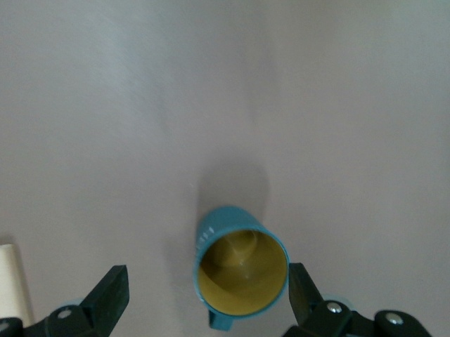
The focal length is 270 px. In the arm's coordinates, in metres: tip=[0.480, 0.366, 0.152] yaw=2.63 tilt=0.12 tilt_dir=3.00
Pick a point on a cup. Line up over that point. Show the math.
Cup: pixel (241, 265)
Spot straight below the gripper: (204, 231)
Offset right in the image ≈ 0.041 m
Offset up in the image ≈ -0.054 m
Image right, in the arm's axes = (cos(yaw), sin(yaw)) = (cos(2.63), sin(2.63)) = (-0.872, 0.490)
Image up, in the arm's axes = (-sin(yaw), cos(yaw)) = (-0.490, -0.872)
Move = offset right * image right + offset up * image up = 0.041 * (-0.872, 0.490) + (-0.054) * (-0.490, -0.872) = (-0.009, 0.067) m
Goal = tip + move = (0.480, 0.366) + (-0.009, 0.067) = (0.471, 0.433) m
Length of the move = sqrt((-0.009)^2 + 0.067^2) = 0.068 m
Lined up before the move (within 0.02 m)? 0.068 >= 0.02, so no
